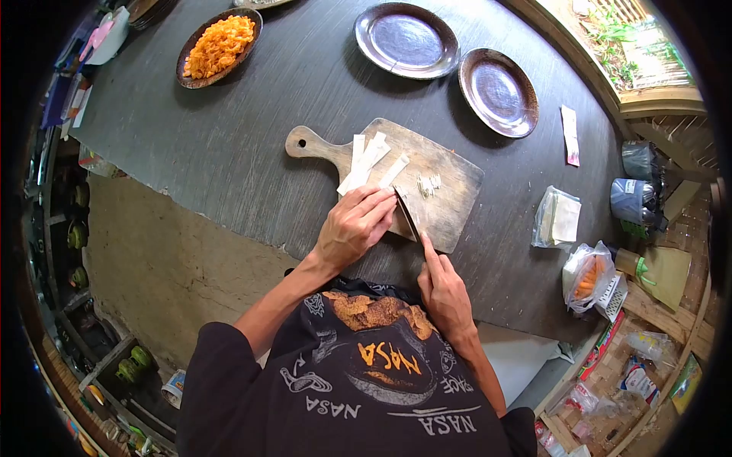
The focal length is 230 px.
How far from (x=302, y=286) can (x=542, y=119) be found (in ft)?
1.98

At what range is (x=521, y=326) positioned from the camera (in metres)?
0.48

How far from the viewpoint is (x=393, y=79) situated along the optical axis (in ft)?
1.07

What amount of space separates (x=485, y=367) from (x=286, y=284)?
14.44 inches

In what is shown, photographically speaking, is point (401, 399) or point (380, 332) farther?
point (380, 332)

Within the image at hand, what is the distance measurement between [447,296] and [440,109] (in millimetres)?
309

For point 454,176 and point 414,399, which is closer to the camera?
point 414,399

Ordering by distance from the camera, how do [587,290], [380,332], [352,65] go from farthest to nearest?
[587,290] > [352,65] > [380,332]

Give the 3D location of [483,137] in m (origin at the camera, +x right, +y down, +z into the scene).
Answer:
(0.212, -0.187, 0.368)

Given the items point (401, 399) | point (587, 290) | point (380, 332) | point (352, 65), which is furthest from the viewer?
point (587, 290)

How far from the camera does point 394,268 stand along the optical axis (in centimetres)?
39.8

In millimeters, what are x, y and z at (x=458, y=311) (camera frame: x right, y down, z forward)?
(134, 112, 324)

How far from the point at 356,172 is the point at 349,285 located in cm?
17.9

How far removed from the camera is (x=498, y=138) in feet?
1.22

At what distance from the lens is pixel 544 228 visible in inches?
15.94

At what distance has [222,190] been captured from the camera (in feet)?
1.10

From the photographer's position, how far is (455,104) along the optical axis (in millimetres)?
347

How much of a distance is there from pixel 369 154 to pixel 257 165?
0.591ft

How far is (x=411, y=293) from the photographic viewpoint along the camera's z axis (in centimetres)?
41.0

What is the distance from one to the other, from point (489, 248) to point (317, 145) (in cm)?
36.1

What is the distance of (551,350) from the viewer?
70.9 centimetres

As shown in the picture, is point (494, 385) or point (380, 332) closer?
point (380, 332)

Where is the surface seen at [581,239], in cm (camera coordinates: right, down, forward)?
(60.1, 0.5, 45.8)
